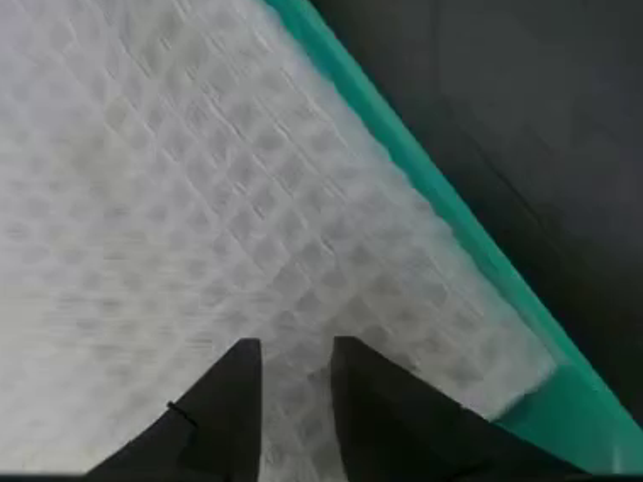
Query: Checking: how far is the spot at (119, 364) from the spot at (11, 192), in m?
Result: About 0.056 metres.
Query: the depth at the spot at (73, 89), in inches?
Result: About 5.3 inches.
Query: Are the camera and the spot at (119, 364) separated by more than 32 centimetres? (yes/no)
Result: No.
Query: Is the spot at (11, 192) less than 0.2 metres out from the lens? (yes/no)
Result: Yes.
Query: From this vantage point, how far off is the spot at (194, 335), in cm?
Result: About 13.3 centimetres.
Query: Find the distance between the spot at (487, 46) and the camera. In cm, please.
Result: About 15.5 centimetres.
